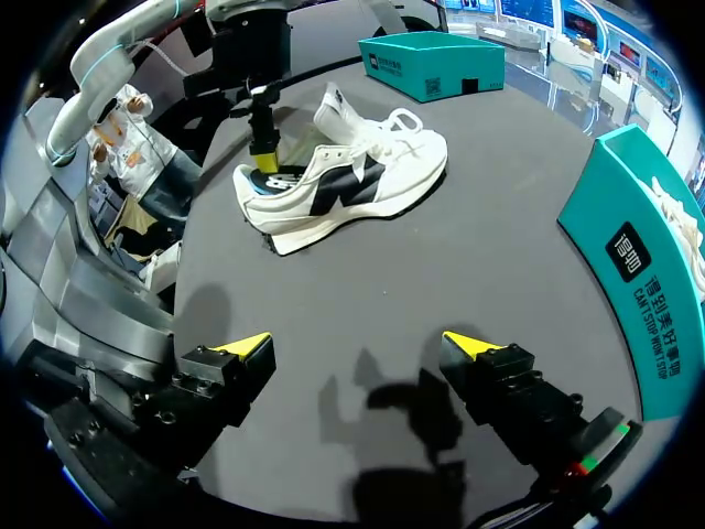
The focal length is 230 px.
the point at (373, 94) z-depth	53.3 cm
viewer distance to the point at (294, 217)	26.7 cm
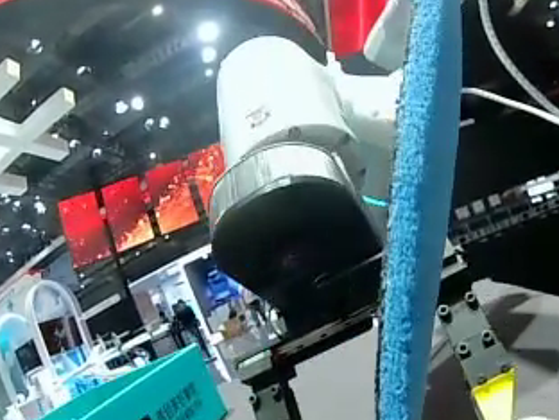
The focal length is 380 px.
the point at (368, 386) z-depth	48.2 cm
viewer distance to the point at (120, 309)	598.6 cm
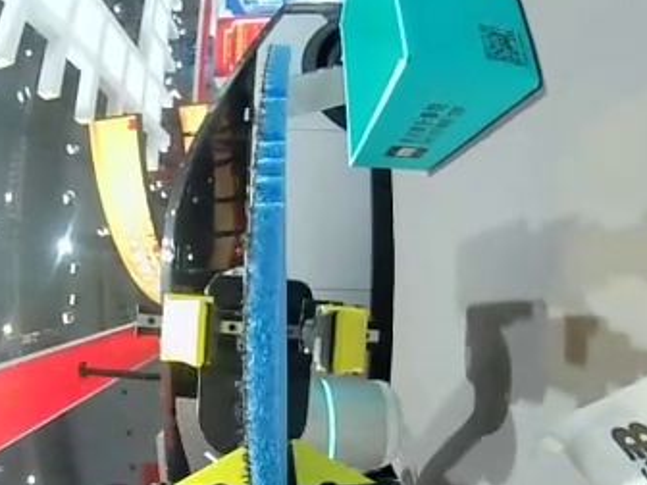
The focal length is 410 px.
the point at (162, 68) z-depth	669.6 cm
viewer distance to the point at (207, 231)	269.6 cm
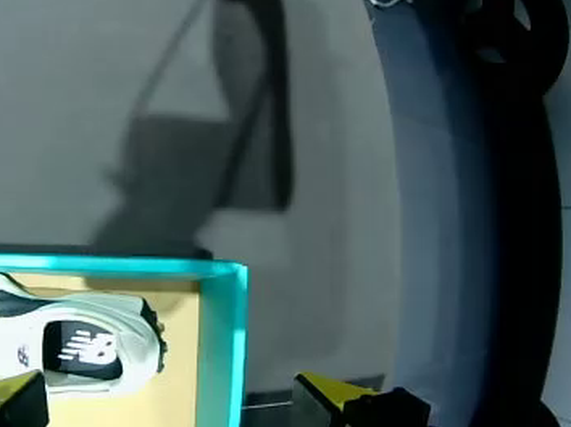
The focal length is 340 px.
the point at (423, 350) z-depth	145.0 cm
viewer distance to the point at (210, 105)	38.3 cm
